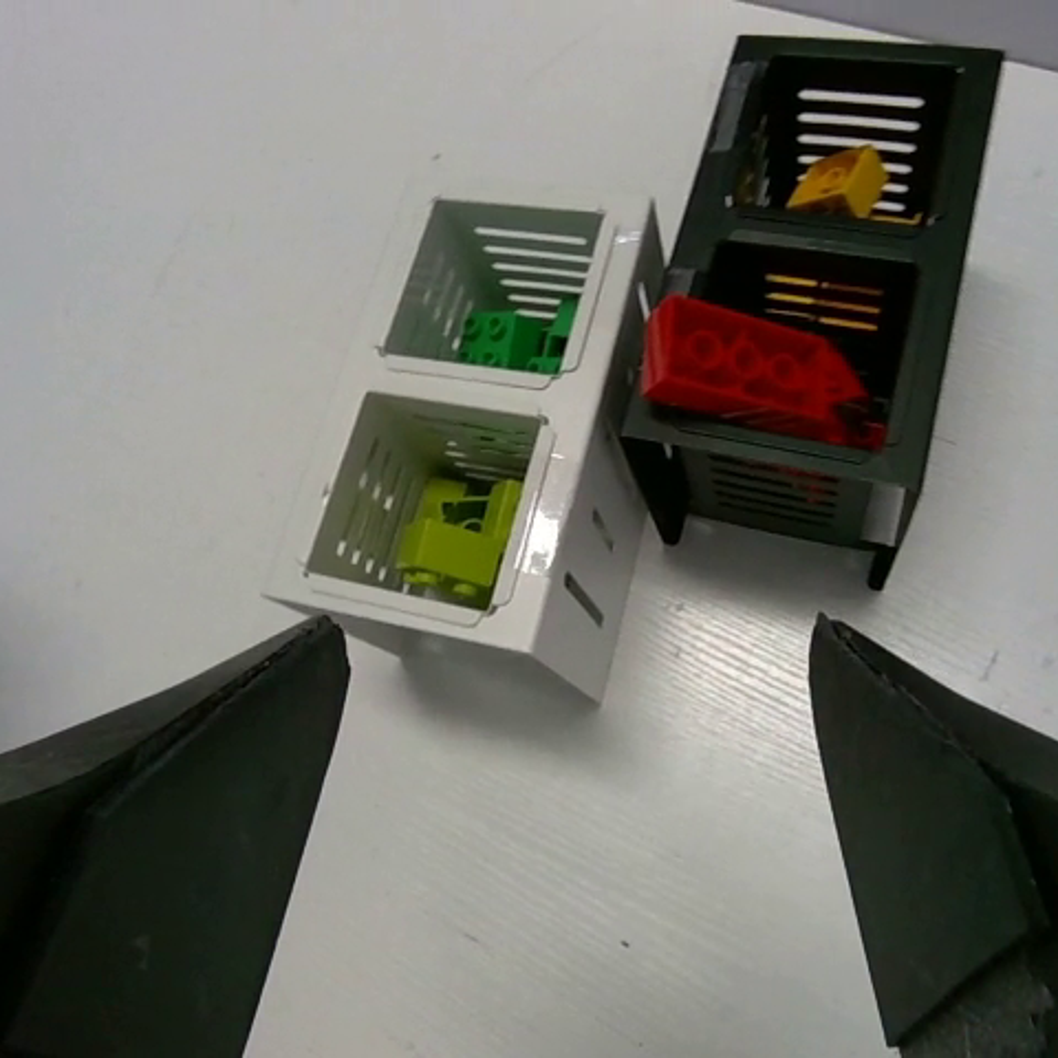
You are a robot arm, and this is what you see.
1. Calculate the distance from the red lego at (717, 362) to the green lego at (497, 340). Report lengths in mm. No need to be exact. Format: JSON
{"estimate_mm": 138}
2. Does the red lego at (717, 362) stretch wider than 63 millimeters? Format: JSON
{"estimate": false}
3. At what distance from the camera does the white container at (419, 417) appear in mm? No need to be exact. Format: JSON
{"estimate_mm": 348}
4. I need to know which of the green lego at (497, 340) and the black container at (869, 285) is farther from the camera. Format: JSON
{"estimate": "green lego"}
